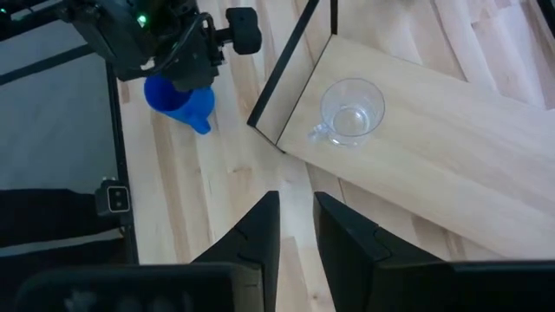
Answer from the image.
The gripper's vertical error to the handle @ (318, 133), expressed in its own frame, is 62 mm down.
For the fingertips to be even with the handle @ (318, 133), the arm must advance 306 mm.
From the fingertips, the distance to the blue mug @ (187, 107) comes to 347 mm.
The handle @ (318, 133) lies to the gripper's right.
